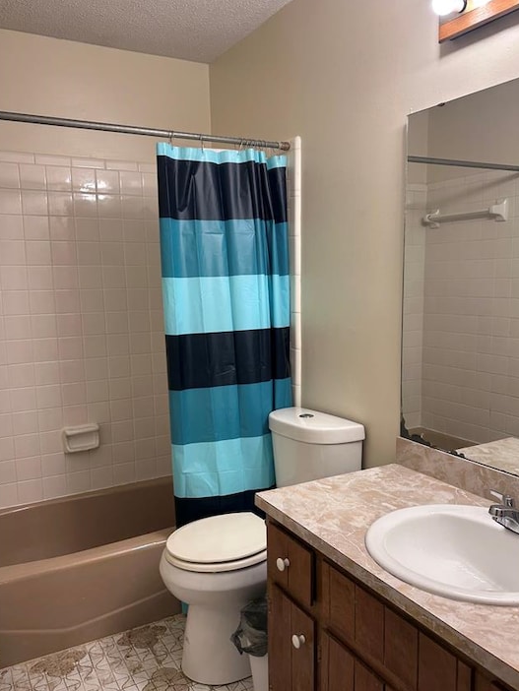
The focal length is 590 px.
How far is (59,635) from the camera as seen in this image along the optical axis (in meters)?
2.27

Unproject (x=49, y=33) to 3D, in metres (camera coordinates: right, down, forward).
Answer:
(-0.96, -1.43, 2.74)

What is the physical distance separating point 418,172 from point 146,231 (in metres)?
1.64

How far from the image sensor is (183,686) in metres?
2.07

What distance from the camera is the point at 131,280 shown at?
3053 millimetres

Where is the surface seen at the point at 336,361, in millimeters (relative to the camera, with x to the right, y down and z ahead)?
(305, 65, 2310)

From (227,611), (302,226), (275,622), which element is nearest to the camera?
(275,622)

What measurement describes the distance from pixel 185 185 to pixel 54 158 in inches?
37.9

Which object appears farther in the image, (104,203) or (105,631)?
(104,203)

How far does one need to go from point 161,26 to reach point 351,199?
1.28 m

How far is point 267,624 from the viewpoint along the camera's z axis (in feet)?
6.17

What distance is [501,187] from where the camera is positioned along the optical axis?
1594mm

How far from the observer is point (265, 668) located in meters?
1.91

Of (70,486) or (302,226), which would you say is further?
(70,486)

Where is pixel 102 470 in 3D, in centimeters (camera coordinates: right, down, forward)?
(-81, 65, 307)

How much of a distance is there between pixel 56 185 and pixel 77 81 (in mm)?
512

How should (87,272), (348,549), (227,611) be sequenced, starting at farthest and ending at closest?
(87,272)
(227,611)
(348,549)

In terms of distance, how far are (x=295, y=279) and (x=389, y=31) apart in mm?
967

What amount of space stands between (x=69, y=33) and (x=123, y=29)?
266 millimetres

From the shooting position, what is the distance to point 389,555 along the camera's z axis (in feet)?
4.34

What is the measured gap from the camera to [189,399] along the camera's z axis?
2301 mm

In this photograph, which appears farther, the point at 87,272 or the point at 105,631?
the point at 87,272

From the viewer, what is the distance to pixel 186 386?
2288 mm
